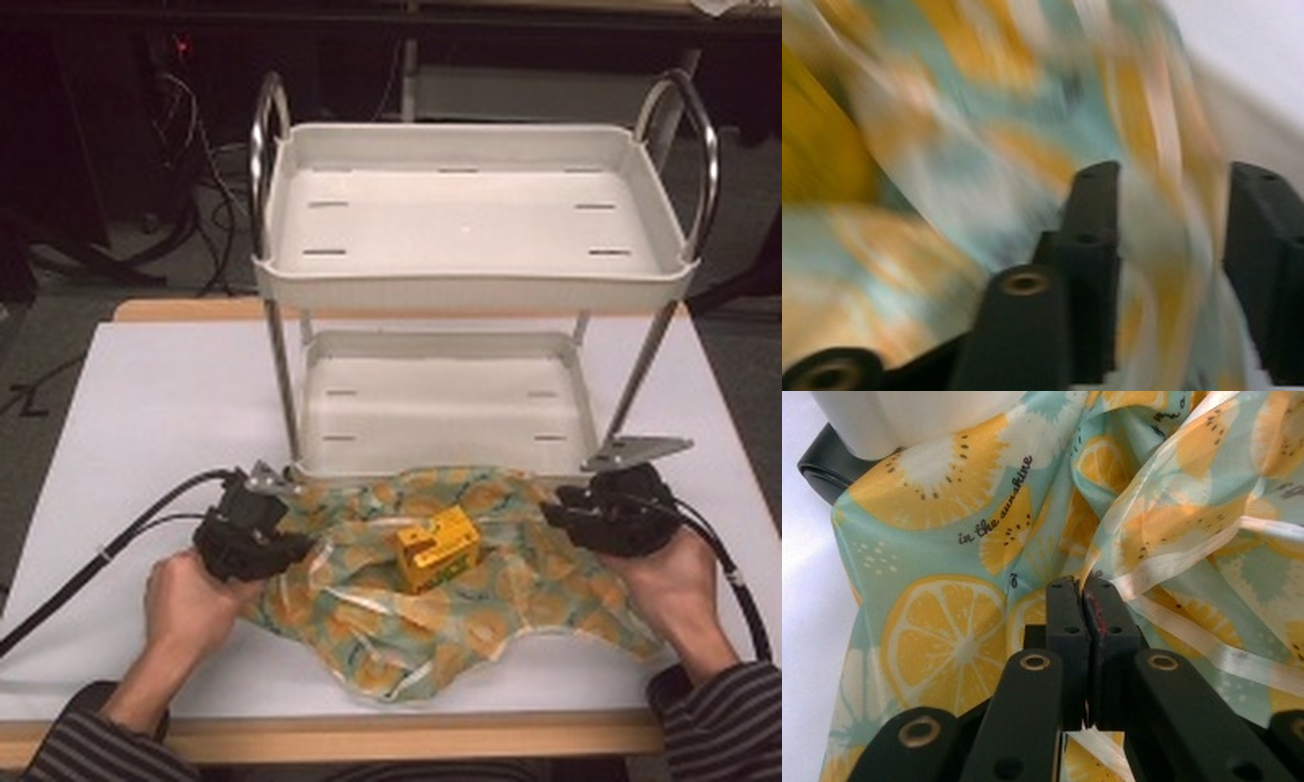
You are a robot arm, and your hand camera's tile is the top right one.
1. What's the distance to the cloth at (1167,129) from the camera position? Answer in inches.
The cloth at (1167,129) sits about 4.8 inches away.
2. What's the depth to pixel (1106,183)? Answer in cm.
Around 9.2 centimetres.
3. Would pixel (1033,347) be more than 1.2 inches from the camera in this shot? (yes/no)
Yes.
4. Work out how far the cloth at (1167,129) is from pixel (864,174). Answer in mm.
95 millimetres or so.
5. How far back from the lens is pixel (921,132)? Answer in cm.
Roughly 13.4 centimetres.
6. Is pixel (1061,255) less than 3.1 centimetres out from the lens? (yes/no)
No.
